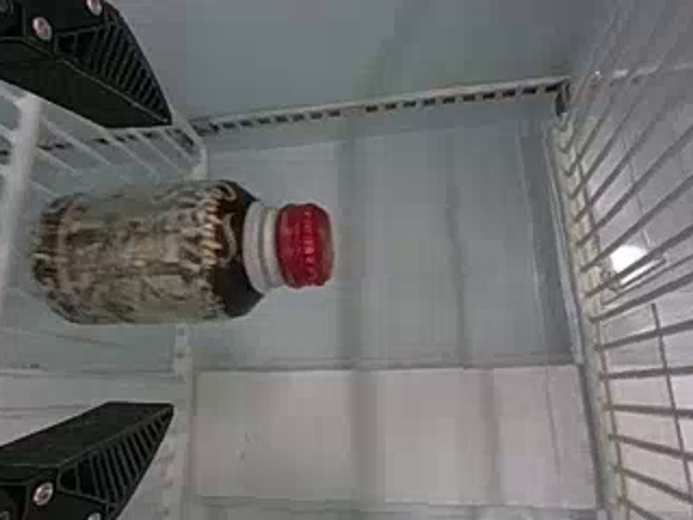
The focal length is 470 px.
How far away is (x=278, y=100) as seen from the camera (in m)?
0.34

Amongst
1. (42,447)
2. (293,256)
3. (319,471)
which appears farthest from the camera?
(319,471)

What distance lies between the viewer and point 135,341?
1.010 ft

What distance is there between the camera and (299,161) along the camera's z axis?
0.38 meters

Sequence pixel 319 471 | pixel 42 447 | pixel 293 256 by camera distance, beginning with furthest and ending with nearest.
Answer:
pixel 319 471
pixel 293 256
pixel 42 447

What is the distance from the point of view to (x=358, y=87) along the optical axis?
12.94 inches

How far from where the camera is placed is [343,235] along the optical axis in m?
0.36

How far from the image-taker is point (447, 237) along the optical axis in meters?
0.35

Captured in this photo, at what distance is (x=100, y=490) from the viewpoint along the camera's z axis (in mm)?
121

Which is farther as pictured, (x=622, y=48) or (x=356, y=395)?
(x=356, y=395)

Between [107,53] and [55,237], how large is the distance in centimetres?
10.5

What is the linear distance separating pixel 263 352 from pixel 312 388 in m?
0.05

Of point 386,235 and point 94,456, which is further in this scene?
point 386,235

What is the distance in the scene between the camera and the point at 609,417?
27.5 cm

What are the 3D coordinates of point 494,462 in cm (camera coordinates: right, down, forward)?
(9.2, 12.6, 29.2)

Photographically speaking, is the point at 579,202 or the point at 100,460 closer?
the point at 100,460

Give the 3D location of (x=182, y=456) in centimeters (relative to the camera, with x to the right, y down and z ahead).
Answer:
(-11.3, 13.5, 32.2)

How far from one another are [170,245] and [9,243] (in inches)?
2.76

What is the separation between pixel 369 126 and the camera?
1.207ft

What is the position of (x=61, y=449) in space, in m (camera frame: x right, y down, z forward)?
(-0.072, 0.048, 0.117)

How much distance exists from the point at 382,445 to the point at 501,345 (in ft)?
0.34

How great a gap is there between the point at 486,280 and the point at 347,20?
0.637 ft

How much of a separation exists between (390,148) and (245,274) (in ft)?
0.70
